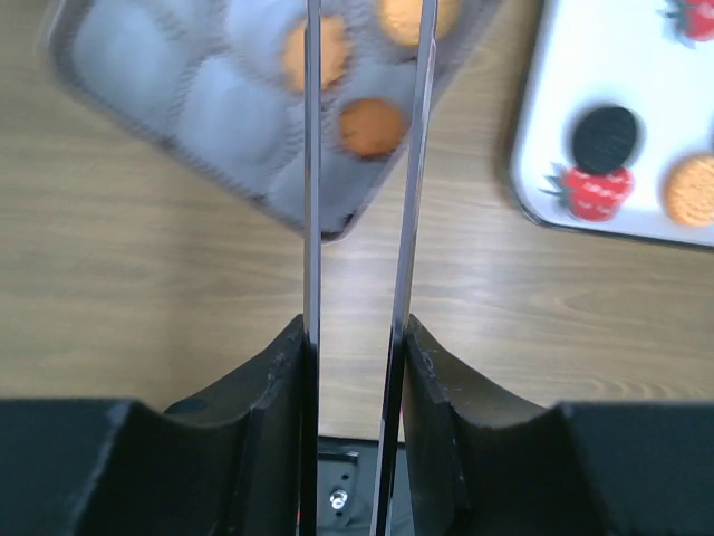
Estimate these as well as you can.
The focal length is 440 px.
<question>jaws left of the black cookie seen at [606, 134]?</question>
<answer>Yes.</answer>
<question>From the camera's view, to reach the tray seen at [636, 55], which way must the orange cookie seen at [373, 125] travel horizontally?</question>
<answer>right</answer>
<question>Does a forward translation of 20cm carry the gripper's fingertips past the point level with the orange cookie seen at [373, 125]?</question>
<answer>Yes.</answer>
